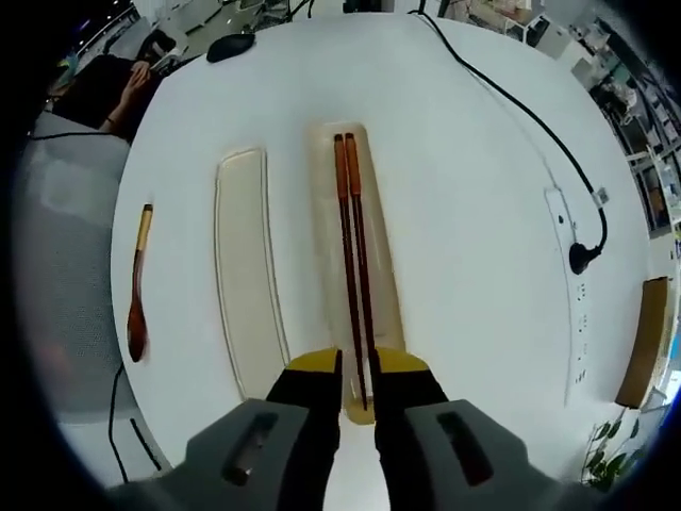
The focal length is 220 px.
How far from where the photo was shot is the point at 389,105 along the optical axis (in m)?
0.200

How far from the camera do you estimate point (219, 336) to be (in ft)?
0.533

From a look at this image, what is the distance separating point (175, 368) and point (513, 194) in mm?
394

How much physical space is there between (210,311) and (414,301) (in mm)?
175

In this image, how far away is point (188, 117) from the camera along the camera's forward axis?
21.1 centimetres

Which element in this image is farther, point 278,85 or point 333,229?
point 278,85

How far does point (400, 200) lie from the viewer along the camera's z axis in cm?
18.1

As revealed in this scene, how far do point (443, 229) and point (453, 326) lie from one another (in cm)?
8.1

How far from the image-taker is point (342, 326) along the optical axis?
160 mm

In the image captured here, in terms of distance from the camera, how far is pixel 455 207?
0.588 feet

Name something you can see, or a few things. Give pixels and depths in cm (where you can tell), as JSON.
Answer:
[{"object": "table", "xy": [479, 234], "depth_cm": 17.5}, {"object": "case lid", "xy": [247, 272], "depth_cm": 17.2}, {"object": "cutlery case", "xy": [391, 278], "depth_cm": 16.9}, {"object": "wooden spoon", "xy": [138, 285]}, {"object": "chopsticks", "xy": [348, 256], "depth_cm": 16.9}]

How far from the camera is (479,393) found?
150mm

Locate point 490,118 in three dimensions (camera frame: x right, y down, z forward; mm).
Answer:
(166, -157, 199)

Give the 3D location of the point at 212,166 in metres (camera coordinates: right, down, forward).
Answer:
(-0.146, -0.087, 0.192)

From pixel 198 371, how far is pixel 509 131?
43.0 cm

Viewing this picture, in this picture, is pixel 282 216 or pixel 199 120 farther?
pixel 199 120

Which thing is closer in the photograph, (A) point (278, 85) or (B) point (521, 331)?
(B) point (521, 331)

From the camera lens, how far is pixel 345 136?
189mm
